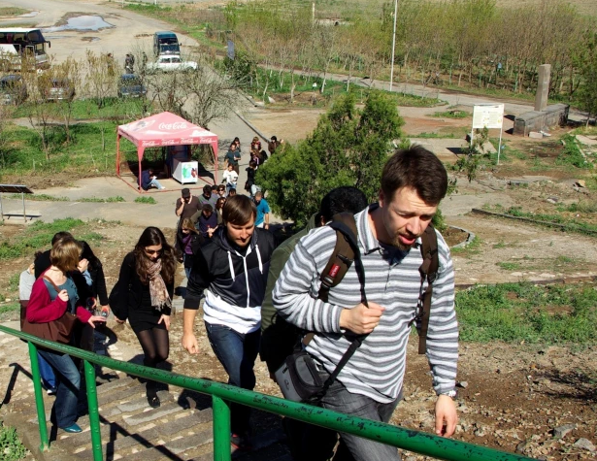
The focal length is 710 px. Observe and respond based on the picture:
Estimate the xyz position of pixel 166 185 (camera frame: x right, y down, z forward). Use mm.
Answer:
(-3766, -1273, 20301)

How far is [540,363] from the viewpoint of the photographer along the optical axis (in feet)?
23.1

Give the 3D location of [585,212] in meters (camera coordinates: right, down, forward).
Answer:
(6.87, -0.44, 16.74)

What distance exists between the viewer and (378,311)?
263 cm

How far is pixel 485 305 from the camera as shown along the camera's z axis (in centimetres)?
942

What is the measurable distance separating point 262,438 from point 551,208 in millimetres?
14730

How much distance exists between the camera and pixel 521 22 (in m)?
45.5

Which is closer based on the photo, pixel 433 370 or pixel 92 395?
pixel 433 370

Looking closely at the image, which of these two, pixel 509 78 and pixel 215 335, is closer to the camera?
pixel 215 335

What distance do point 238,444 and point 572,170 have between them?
2040 centimetres

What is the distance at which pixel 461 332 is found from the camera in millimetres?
8263

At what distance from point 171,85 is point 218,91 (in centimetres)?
161

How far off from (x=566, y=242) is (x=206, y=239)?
8888 millimetres

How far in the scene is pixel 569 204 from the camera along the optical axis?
1805 cm

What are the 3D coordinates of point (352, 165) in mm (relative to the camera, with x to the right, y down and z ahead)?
(907, -1083, 11770)

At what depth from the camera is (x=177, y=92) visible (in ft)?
76.5

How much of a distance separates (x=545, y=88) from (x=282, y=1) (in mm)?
42682

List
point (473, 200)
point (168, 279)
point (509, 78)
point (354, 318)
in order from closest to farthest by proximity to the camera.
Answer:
point (354, 318) < point (168, 279) < point (473, 200) < point (509, 78)

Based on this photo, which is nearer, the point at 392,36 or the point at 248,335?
the point at 248,335

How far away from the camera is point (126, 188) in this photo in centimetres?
1972

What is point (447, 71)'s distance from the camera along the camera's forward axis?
51120 mm

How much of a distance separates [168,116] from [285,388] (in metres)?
17.3

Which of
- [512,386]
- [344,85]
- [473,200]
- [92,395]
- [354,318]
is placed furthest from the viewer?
[344,85]
